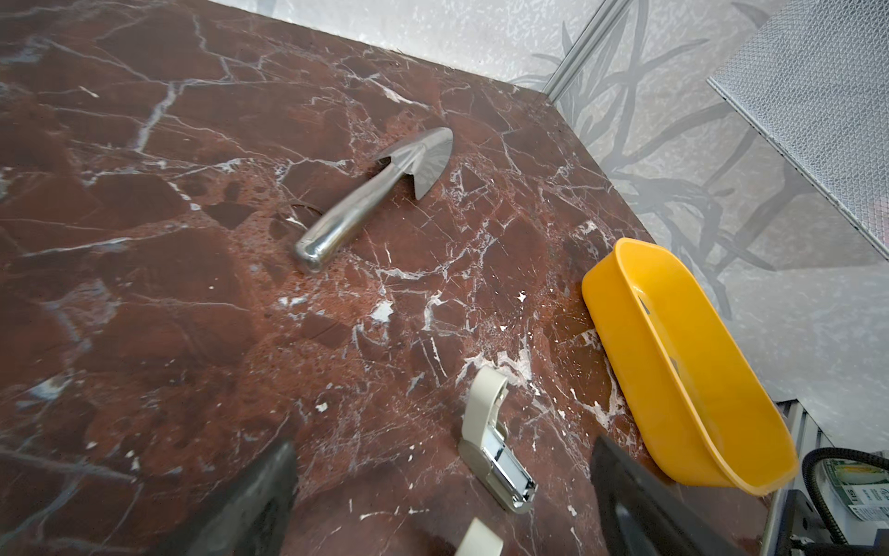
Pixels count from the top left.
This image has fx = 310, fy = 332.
- gripper-frame in-plane fingertip move to the shiny metal trowel @ (418, 157): Left: 2.1 cm; up: 4.6 cm.
- the yellow tray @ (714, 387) camera range: 37.5 cm.
- end effector lateral offset to the yellow tray: Right: 33.0 cm.
- the shiny metal trowel @ (418, 157) along-axis offset from fingertips: 27.9 cm.
